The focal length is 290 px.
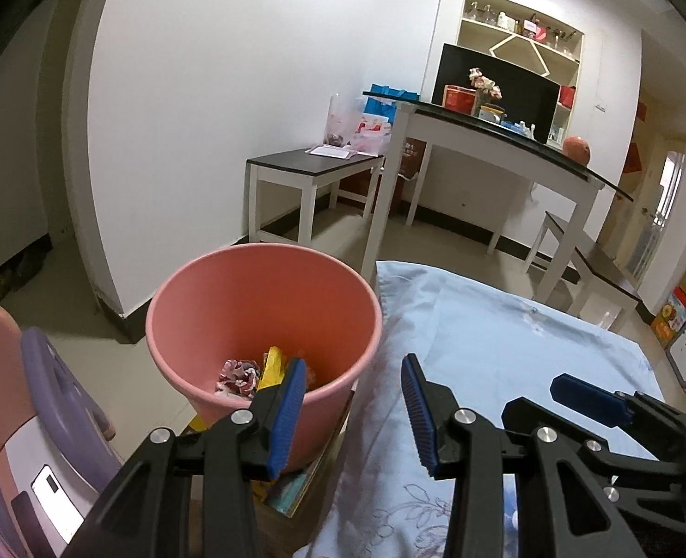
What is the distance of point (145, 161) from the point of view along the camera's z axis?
23.44 inches

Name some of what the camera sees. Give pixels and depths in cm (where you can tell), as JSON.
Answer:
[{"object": "taller glass-topped counter", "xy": [499, 137]}, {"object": "yellow wrapper", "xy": [273, 372], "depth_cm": 35.3}, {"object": "low white counter", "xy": [315, 168], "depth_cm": 100.0}, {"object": "crumpled pink-and-white wrapper", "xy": [238, 377], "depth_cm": 36.0}, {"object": "pink bucket", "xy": [265, 337], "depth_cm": 38.1}]

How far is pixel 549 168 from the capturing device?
23.15 inches

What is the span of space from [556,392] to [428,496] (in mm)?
114

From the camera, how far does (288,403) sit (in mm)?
92

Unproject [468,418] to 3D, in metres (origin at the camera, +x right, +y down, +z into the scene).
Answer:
(0.038, 0.042, 0.072)

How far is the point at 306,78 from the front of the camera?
3.588 ft

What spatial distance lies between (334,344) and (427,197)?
1.77 metres

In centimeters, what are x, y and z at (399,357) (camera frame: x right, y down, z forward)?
(5.4, 7.6, 26.5)

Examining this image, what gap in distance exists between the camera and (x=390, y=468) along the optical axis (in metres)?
0.17

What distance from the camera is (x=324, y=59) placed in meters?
1.13

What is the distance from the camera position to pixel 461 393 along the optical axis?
0.24 m

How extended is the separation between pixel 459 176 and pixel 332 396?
1.89 meters

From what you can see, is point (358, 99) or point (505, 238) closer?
point (358, 99)

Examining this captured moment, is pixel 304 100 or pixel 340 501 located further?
pixel 304 100

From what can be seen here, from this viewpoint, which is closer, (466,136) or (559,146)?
(466,136)

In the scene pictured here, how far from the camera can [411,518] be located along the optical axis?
0.444ft

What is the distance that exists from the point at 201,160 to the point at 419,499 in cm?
99.2
